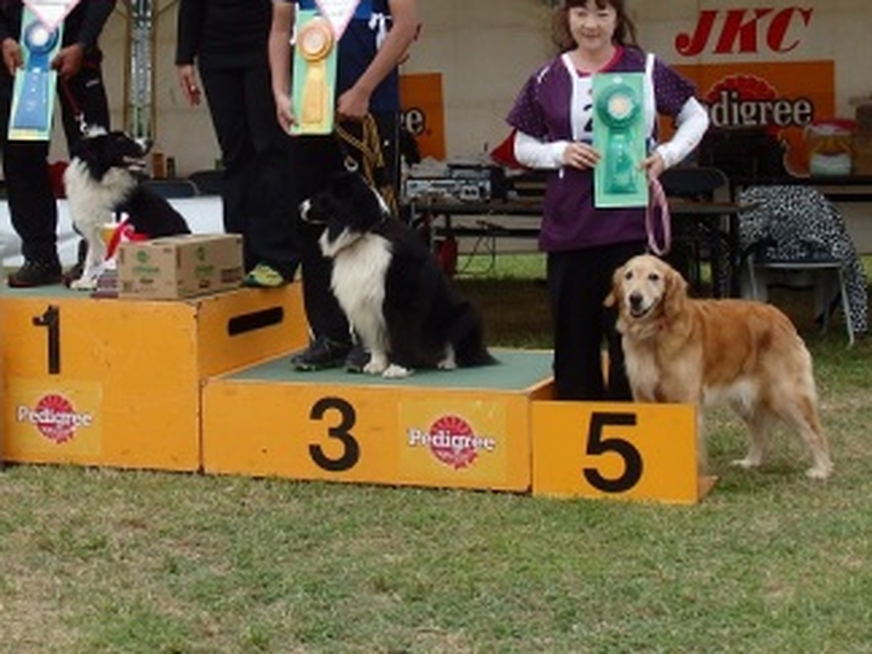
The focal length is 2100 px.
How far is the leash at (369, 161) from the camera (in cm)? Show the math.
Opposite edges: (391, 113), (394, 211)
Actual span ≈ 32.5 cm
Span in the image = sqrt((394 - 391)^2 + (211 - 113)^2) = 98 px
Depth = focal length * actual span / span in the image = 2100 * 32.5 / 98 = 696.4 cm
